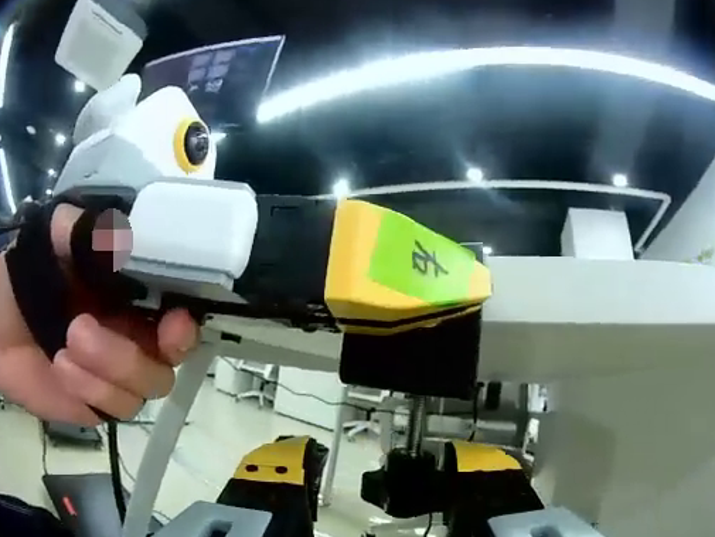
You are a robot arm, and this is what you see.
does pixel column 254, row 142 sit further than 190 centimetres away from the lens
yep
Report the depth value at pixel column 159, row 360. In centimetres, please. No need to be exact. Say it as you would aloud.
eight centimetres
Between pixel column 150, row 291 and pixel column 206, row 490, what's closest to the camera?
pixel column 150, row 291
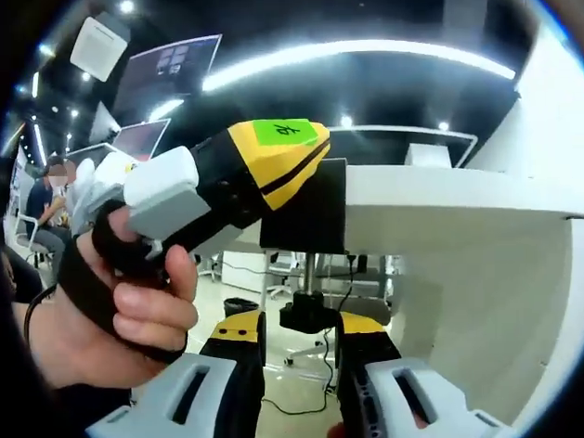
does pixel column 251, row 356 sit further than 3 centimetres away from the lens
yep
Report the depth value at pixel column 378, row 168. In centimetres, please. No need to be exact. Say it as you would aloud.
ten centimetres
Between pixel column 275, row 99 and pixel column 199, row 155, what's closest to the camera?
pixel column 199, row 155
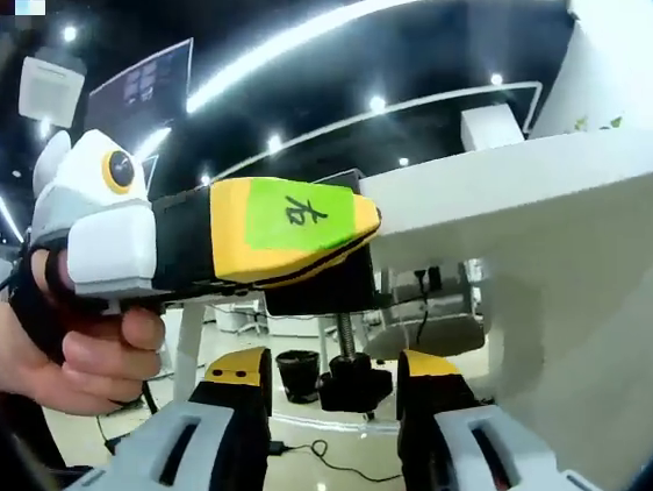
does pixel column 234, row 121 sit further than 430 centimetres away from the lens
nope
Report the depth value at pixel column 228, row 43. In centimetres, please. No need to be exact. Say it as you would aloud.
one hundred sixty-nine centimetres
Between pixel column 212, row 139 and pixel column 289, row 86, what's closest to the camera?
pixel column 289, row 86
